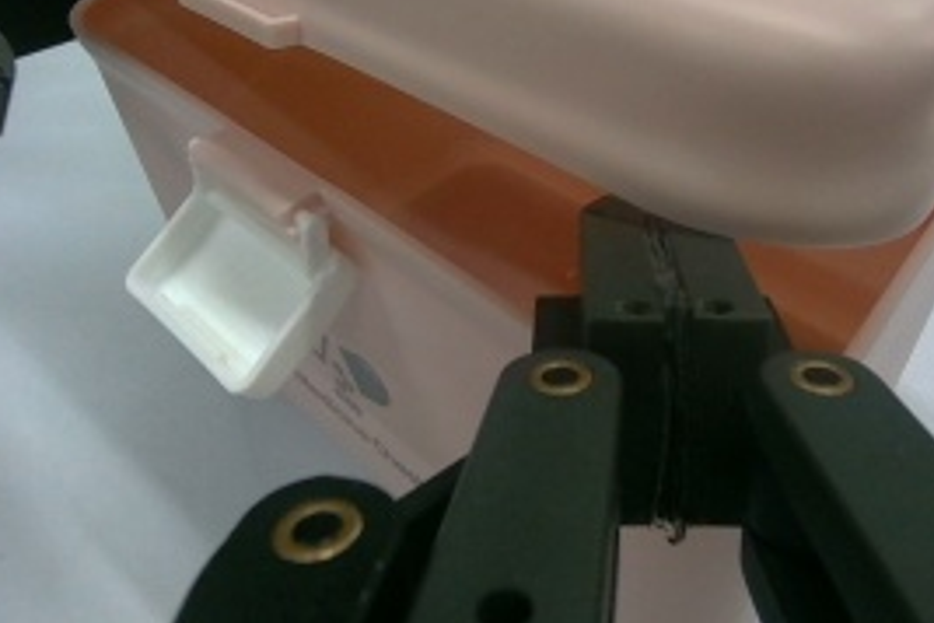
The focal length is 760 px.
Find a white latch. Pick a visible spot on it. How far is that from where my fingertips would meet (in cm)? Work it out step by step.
Where the fingertips would meet: pixel (639, 253), depth ≈ 11.2 cm
White latch: pixel (243, 278), depth ≈ 15.3 cm
Forward = object depth − fingertip depth = 15.3 − 11.2 = 4.1 cm
Right of the fingertips ≈ -7.7 cm
Down from the fingertips ≈ 0.7 cm
Total distance = √(forward² + right² + down²) = √(4.1² + (-7.7)² + 0.7²) = 8.8 cm
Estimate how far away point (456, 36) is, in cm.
8.9
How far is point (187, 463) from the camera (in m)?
0.237
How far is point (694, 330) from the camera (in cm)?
7.7
